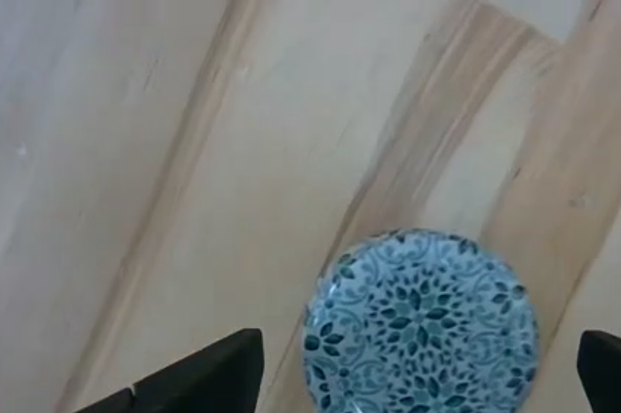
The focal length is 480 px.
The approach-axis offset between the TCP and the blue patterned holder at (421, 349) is 1.0 in.
